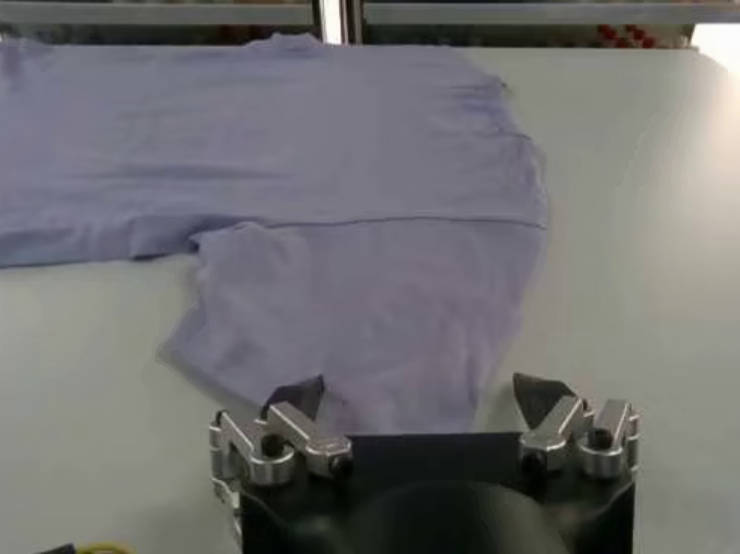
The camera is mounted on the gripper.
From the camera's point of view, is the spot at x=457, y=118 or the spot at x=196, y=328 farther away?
The spot at x=457, y=118.

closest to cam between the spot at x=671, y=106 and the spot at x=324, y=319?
The spot at x=324, y=319.

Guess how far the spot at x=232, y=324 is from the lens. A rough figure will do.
0.26m.

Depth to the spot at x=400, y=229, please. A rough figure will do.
0.32m.

